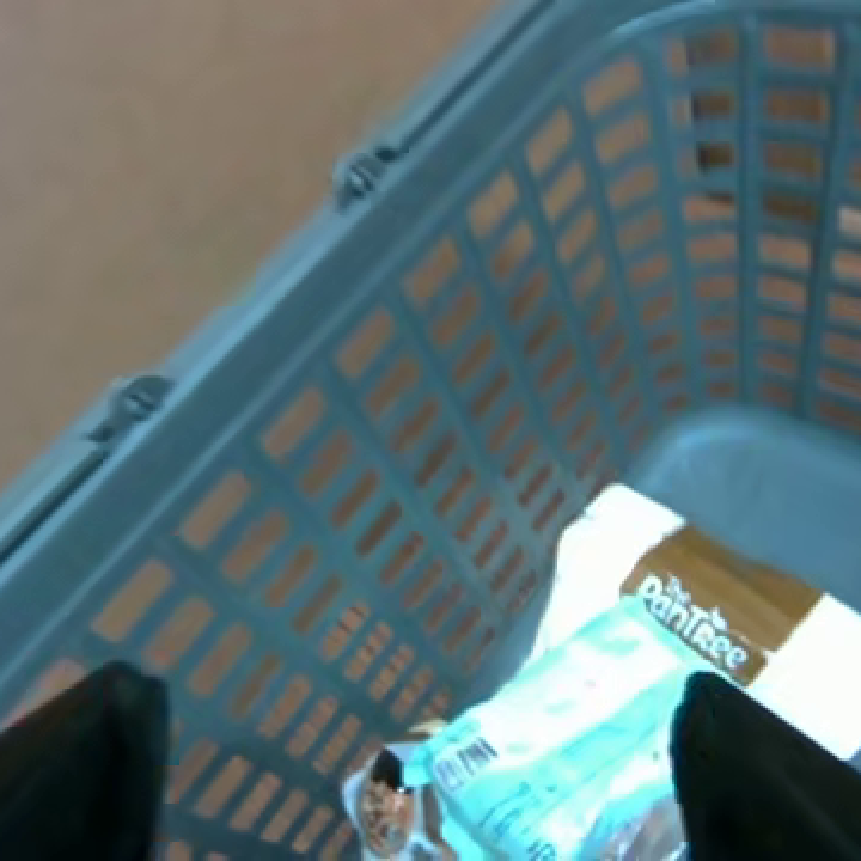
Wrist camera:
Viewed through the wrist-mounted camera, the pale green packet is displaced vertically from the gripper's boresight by 7 in down.
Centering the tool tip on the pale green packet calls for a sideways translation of 2 in to the right.
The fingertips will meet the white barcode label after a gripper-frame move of 1 in to the right, 7 in down and 6 in forward.
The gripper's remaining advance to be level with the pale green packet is 6 in.
